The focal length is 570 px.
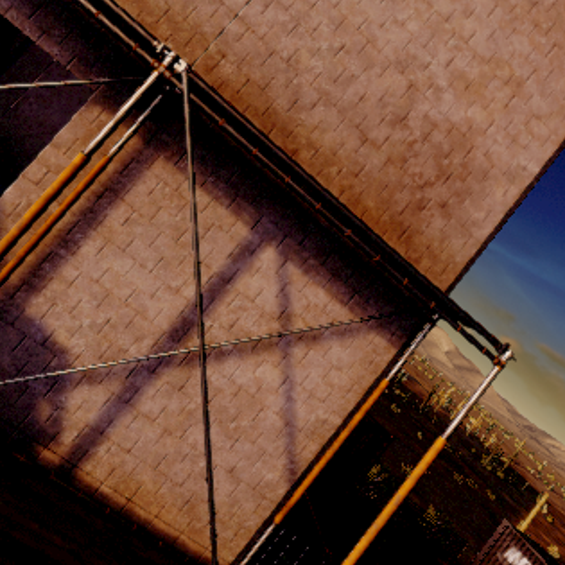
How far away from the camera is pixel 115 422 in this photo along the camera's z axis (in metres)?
6.67

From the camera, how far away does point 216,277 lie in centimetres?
654

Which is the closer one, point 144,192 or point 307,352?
point 144,192

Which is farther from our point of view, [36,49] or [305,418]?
[36,49]

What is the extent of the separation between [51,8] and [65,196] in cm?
190

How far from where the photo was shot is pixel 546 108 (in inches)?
269

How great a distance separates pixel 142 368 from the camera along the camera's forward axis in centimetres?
660

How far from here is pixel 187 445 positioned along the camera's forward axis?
6.87 m

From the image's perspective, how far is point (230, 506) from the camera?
7.11 metres

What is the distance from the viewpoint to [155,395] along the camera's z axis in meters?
6.69

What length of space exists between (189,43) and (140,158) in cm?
133

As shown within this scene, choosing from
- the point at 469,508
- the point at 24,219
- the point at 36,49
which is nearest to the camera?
the point at 24,219

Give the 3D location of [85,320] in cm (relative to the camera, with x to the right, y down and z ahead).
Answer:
(-208, 36, 638)

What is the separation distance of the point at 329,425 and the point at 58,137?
176 inches

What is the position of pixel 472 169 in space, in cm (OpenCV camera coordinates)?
(236, -141, 682)

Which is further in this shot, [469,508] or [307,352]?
[469,508]

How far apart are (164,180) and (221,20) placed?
184cm

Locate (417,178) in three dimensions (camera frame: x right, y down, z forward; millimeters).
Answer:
(1630, -1271, 6717)

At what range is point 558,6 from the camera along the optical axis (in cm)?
659

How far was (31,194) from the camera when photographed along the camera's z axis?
19.8ft

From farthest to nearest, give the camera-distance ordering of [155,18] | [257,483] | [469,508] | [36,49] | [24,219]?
[469,508], [36,49], [257,483], [155,18], [24,219]

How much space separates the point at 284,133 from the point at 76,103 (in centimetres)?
1273

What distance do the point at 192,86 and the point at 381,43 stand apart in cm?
250
